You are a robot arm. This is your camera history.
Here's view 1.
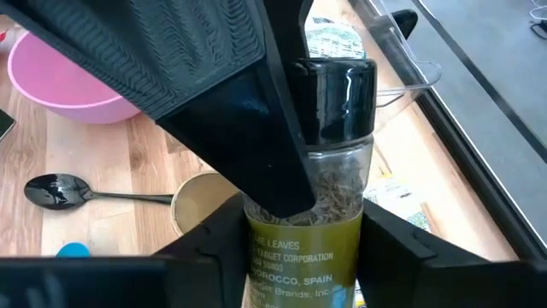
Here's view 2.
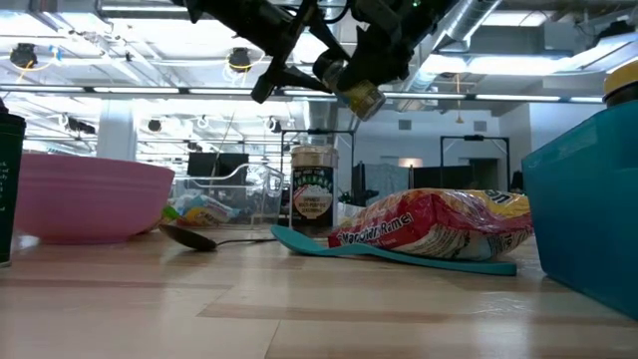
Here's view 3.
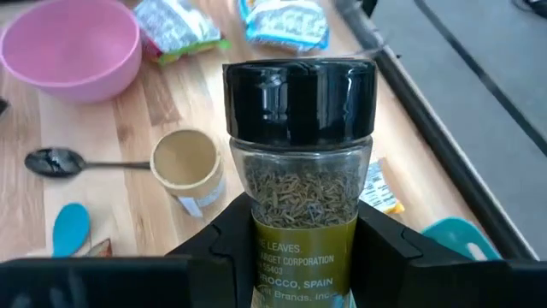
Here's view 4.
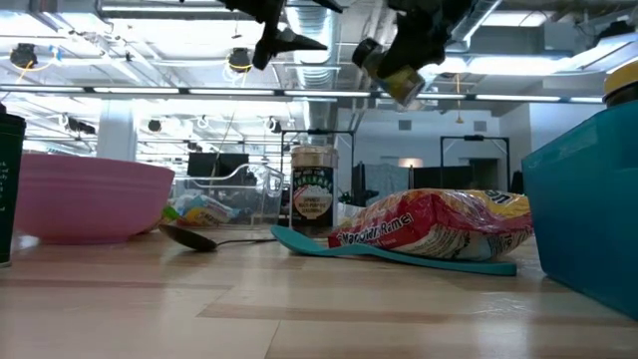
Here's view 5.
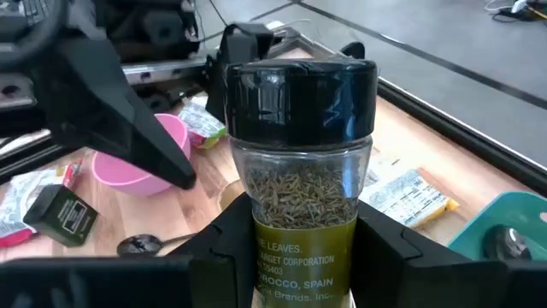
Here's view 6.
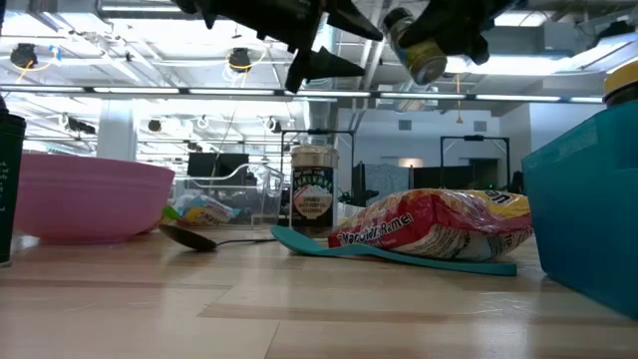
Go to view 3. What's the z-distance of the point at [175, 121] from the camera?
Around 37.5 cm
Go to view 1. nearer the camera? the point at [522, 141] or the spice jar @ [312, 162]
The spice jar @ [312, 162]
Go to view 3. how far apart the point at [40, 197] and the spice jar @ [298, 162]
Around 37.3 cm
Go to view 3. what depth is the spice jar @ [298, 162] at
Around 6.7 cm
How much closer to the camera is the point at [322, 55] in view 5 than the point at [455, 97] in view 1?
102.1 cm
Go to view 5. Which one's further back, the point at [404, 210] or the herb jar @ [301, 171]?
The point at [404, 210]
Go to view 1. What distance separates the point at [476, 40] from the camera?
Around 191.8 cm
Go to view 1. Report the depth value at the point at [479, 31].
Around 197.4 cm
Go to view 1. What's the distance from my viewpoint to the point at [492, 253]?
Around 31.7 cm
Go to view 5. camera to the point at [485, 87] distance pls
Around 171.8 cm
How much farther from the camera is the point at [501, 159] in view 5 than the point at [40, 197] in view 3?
5.5 cm
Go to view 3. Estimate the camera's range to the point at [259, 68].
Around 6.4 cm
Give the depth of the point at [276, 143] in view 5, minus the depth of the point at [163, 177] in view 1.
-25.2 cm
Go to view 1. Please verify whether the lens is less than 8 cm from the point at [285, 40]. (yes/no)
No
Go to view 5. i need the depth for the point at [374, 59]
Around 211.6 cm
